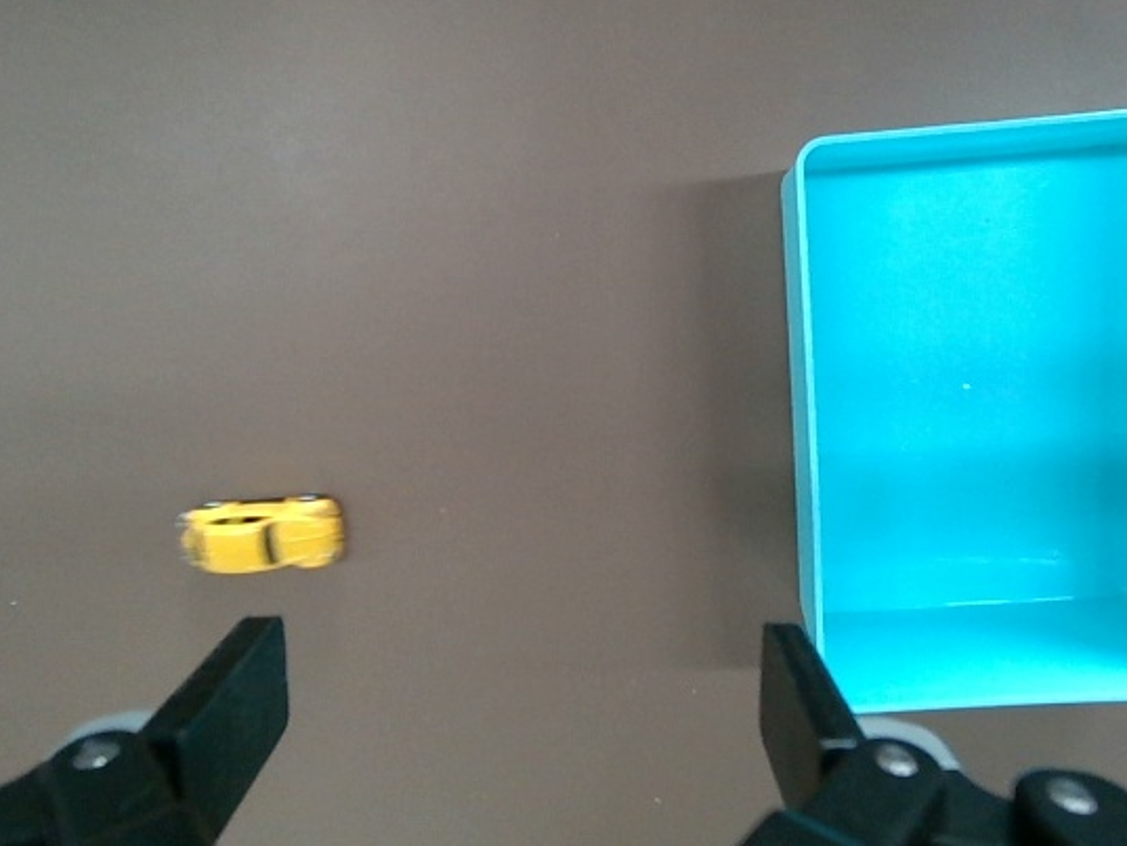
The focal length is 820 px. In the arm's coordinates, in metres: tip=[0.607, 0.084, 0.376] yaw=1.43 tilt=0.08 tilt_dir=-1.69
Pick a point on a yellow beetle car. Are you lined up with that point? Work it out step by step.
Yellow beetle car: at (227, 536)
Where the gripper would land: (607, 368)
Error right in the image ≈ -0.252 m
Error up in the image ≈ -0.109 m
Image right, in the arm's axes = (cos(yaw), sin(yaw)) = (cos(1.43), sin(1.43)) = (0.140, 0.990)
Image up, in the arm's axes = (-sin(yaw), cos(yaw)) = (-0.990, 0.140)
Move = error right × image right + error up × image up = -0.252 × (0.140, 0.990) + (-0.109) × (-0.990, 0.140) = (0.073, -0.265) m
Goal = tip + move = (0.607, 0.084) + (0.073, -0.265) = (0.680, -0.181) m
Length of the move = √(0.073² + (-0.265)²) = 0.275 m
Lined up (within 0.02 m)? 0.275 ≥ 0.02, so no
